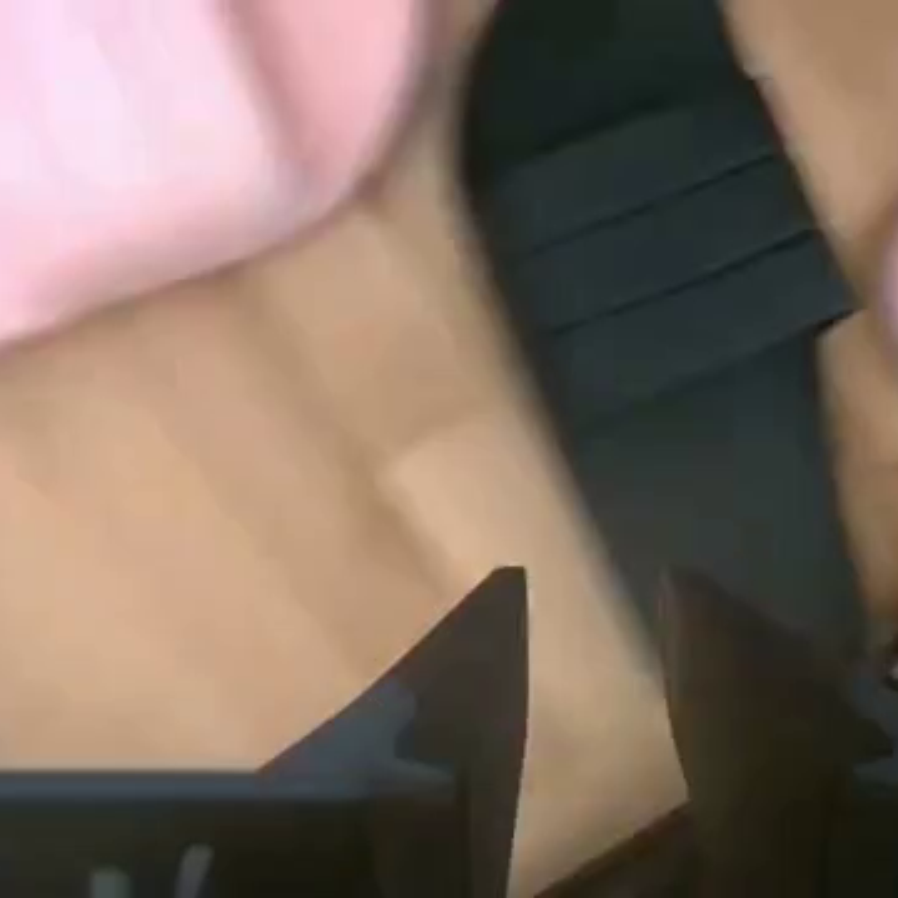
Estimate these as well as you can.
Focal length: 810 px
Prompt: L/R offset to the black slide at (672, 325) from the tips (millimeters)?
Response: 34 mm right.

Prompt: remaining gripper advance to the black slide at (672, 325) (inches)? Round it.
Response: About 6 in.

